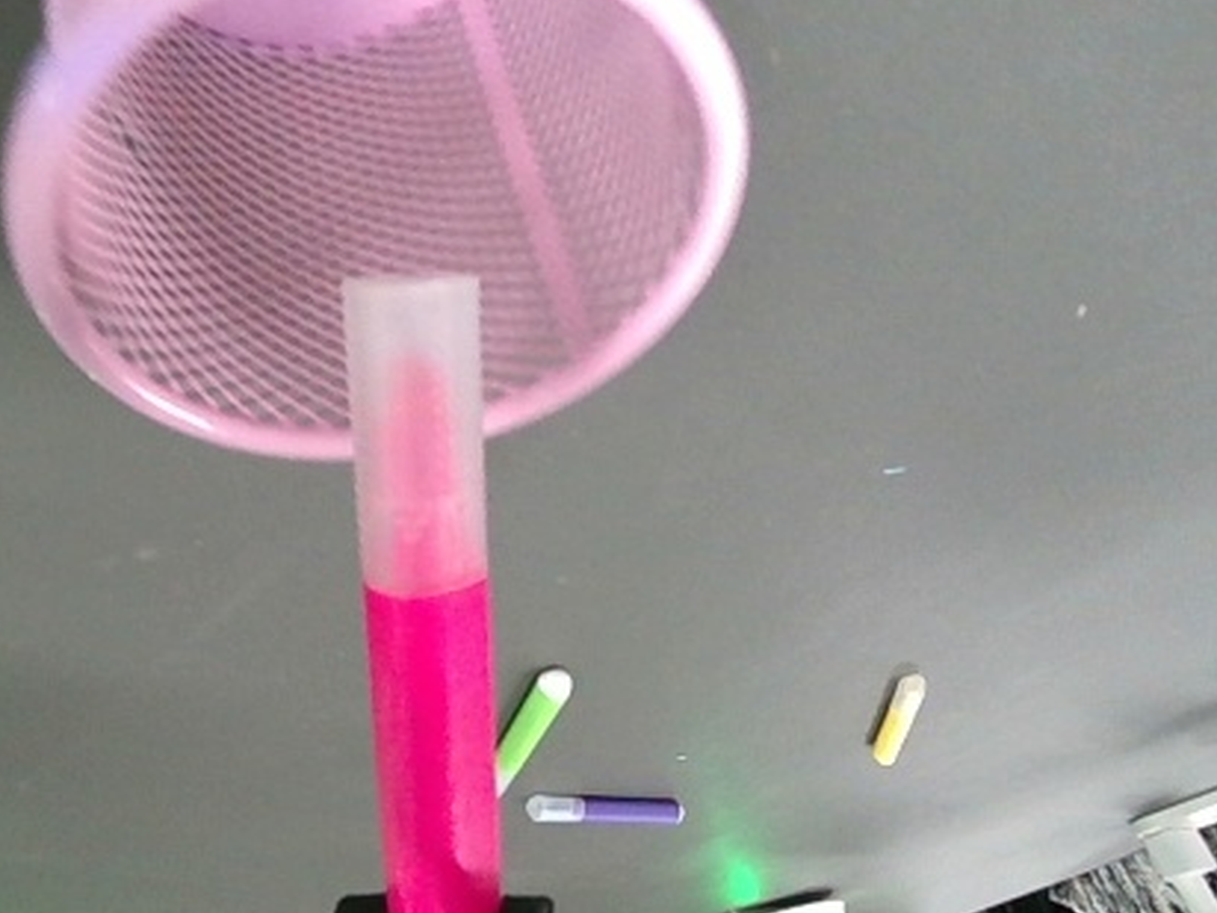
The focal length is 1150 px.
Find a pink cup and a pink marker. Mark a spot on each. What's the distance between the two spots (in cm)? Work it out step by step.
Pink cup: at (246, 184), depth ~ 19.3 cm
Pink marker: at (426, 746), depth ~ 13.2 cm
Offset in the image plane ~ 9.3 cm
Depth offset = 19.3 - 13.2 = 6.1 cm
Distance = sqrt(offset in the image plane**2 + depth offset**2) = sqrt(9.3**2 + 6.1**2) = 11.1 cm
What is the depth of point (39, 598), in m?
0.37
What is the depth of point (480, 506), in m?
0.12
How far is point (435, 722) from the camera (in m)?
0.13
